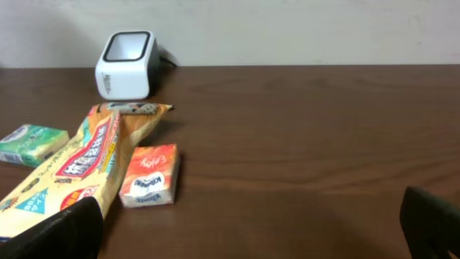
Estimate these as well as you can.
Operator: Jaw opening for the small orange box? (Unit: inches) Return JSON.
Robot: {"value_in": 2.1}
